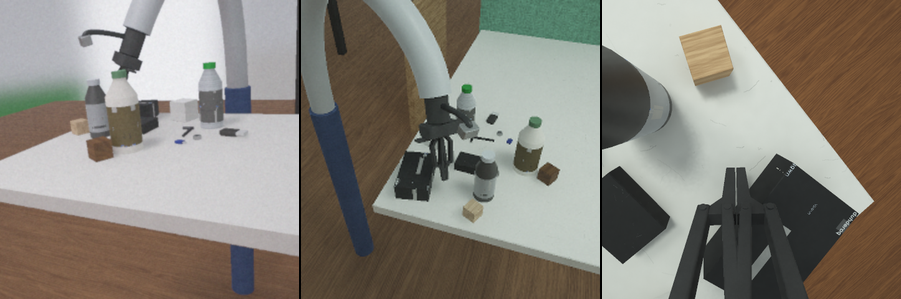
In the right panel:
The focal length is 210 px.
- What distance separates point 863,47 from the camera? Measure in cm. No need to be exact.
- Roughly 109 centimetres from the viewpoint.
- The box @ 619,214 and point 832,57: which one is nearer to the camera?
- Going with the box @ 619,214.
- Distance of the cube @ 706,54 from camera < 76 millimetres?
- no
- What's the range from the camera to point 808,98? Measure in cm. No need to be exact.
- 108 centimetres, roughly.
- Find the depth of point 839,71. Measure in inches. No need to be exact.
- About 43 inches.
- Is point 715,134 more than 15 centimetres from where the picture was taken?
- yes
